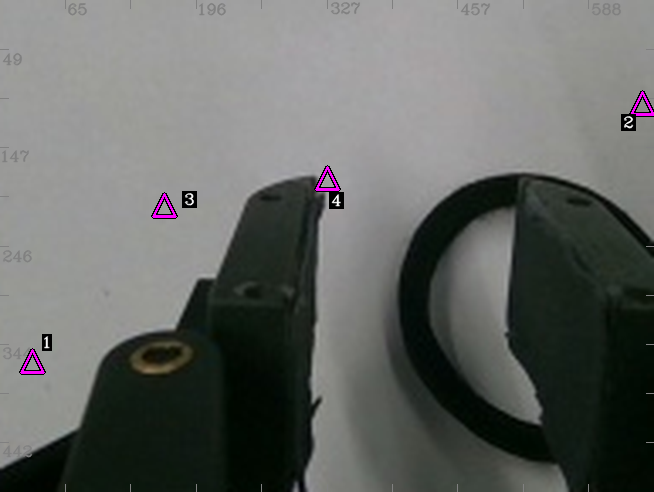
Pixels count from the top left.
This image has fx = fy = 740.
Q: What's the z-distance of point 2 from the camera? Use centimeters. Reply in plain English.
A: Roughly 13.1 cm.
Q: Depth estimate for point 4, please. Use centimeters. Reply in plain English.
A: 13.6 cm from the camera.
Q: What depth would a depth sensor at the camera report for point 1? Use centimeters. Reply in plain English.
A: It's roughly 13.3 cm from the lens.
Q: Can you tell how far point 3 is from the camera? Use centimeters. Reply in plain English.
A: The camera is 13.9 cm from point 3.
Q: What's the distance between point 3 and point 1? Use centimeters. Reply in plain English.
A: 3.6 cm
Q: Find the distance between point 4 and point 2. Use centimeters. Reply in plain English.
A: 5.9 cm
